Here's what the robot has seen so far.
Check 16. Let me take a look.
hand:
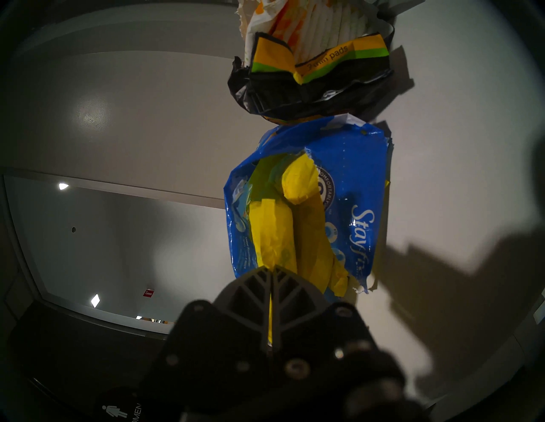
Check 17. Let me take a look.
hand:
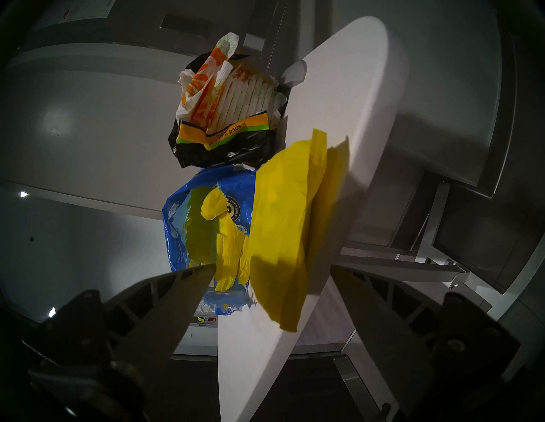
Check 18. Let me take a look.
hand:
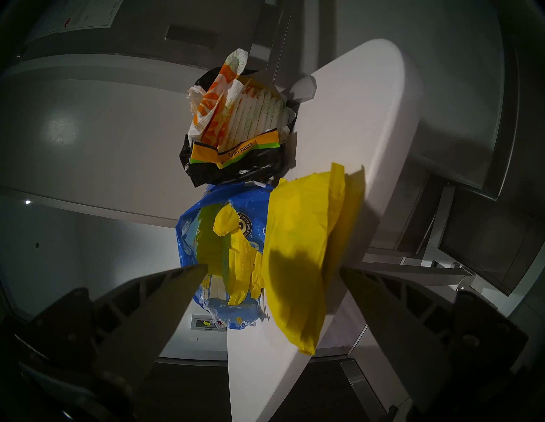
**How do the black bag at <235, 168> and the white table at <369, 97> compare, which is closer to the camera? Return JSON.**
{"value": "white table"}

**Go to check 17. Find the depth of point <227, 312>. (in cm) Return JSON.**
{"value_cm": 19.8}

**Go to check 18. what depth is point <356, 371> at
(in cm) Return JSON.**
{"value_cm": 128.8}

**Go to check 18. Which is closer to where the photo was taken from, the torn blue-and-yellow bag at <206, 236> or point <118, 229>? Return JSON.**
{"value": "torn blue-and-yellow bag at <206, 236>"}

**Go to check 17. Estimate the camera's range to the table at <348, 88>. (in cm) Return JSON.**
{"value_cm": 11.0}

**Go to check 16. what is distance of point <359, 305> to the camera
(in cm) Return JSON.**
{"value_cm": 14.0}

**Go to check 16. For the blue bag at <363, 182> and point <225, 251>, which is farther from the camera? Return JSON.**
{"value": "point <225, 251>"}

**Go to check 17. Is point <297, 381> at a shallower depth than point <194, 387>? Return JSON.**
{"value": false}

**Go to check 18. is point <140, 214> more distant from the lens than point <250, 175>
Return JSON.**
{"value": true}

